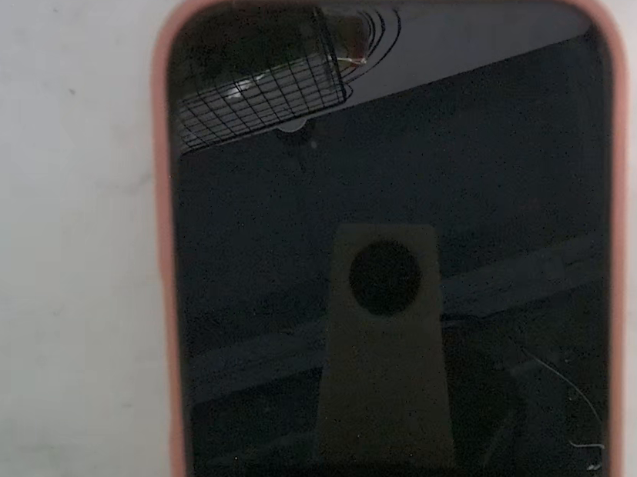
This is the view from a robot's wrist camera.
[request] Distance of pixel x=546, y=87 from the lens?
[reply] 0.079 m.
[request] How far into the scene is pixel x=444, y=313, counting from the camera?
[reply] 0.079 m.
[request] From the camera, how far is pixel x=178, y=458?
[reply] 0.082 m.
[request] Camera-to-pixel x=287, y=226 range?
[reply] 0.082 m.
